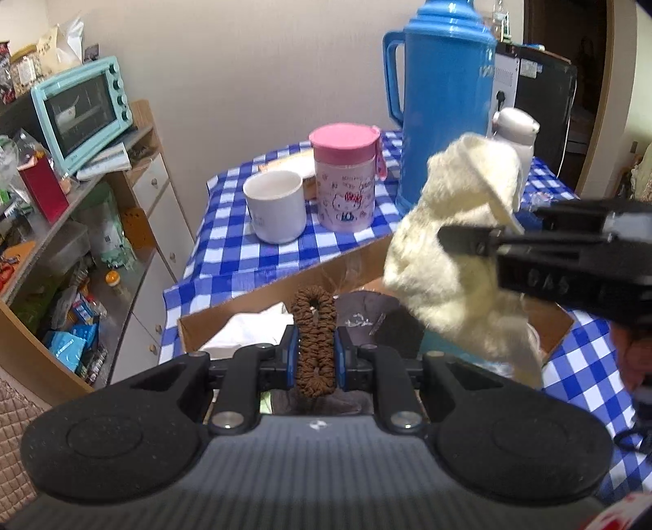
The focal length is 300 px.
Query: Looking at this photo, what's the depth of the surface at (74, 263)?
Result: 27.9 inches
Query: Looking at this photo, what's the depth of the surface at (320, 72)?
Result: 36.0 inches
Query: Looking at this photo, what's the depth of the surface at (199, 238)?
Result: 18.7 inches
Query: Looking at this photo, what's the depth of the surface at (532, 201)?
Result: 18.0 inches
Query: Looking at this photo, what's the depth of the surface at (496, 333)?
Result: 6.1 inches
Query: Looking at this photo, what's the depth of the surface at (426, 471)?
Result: 1.7 inches
